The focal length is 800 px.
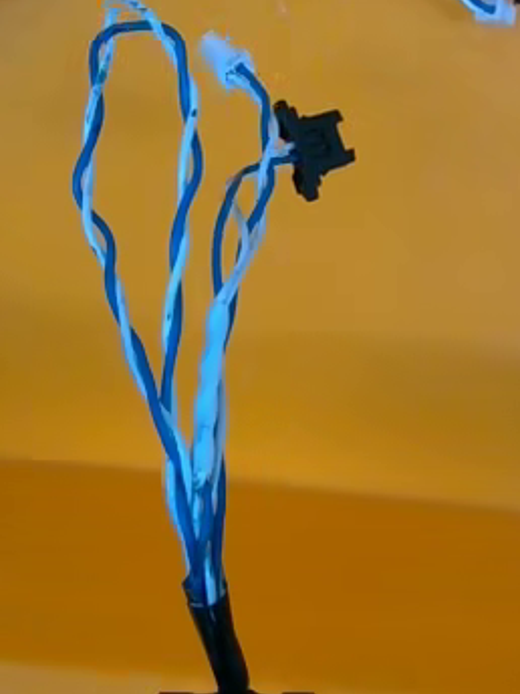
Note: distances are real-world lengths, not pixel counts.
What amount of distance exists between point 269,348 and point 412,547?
6.5cm

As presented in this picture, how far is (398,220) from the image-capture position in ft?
0.627

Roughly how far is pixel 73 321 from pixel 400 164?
0.293ft

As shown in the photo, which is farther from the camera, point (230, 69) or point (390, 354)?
point (390, 354)

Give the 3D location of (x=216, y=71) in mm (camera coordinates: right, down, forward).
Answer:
(-10, -60, 173)

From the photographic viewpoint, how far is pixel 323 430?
218mm

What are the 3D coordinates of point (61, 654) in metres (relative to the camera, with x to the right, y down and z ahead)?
(-0.042, 0.066, 0.170)

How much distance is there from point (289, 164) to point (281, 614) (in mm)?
104

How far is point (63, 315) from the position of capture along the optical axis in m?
0.201

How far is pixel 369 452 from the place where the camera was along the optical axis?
0.222m

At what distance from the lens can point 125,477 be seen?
22.0 centimetres

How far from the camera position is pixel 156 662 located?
0.171m

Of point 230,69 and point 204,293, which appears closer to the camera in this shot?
point 230,69

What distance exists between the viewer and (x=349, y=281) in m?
0.198

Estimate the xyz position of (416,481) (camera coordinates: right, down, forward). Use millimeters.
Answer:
(44, 38, 226)

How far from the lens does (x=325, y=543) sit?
208 millimetres

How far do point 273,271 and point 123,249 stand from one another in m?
0.037

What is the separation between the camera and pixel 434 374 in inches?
8.30

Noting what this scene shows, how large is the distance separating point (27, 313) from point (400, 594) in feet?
0.381

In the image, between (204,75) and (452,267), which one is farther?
(452,267)

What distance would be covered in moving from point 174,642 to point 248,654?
17mm
